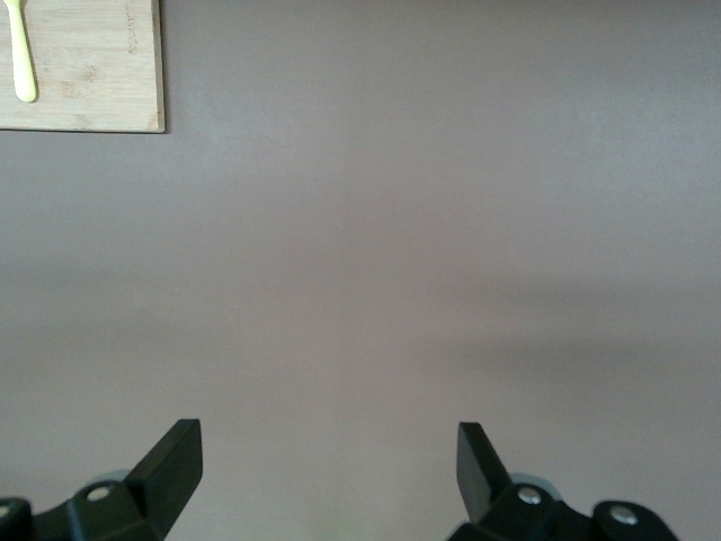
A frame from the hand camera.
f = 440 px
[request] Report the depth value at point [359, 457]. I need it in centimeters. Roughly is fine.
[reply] 62
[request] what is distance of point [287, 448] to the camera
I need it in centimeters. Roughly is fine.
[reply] 62
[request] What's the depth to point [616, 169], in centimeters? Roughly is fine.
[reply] 52
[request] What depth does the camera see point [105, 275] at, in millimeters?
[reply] 583
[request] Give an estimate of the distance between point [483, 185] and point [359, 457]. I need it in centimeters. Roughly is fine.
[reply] 41
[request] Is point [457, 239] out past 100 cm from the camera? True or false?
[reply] false
